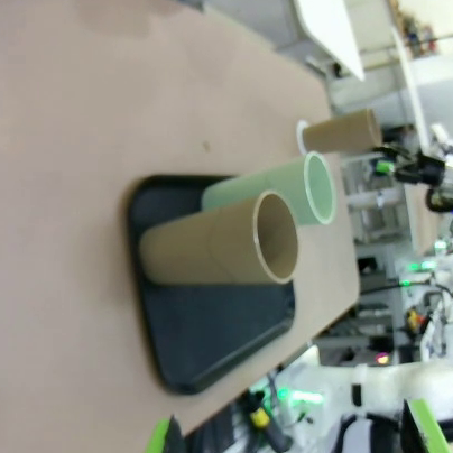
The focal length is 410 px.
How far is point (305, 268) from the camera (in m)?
0.798
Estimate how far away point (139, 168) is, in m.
0.446
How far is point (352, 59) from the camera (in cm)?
138.6
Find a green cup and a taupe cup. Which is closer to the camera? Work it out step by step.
Green cup: at (302, 179), depth ≈ 44.7 cm
Taupe cup: at (245, 241), depth ≈ 34.8 cm
Comparison: 34.8 < 44.7
Answer: taupe cup
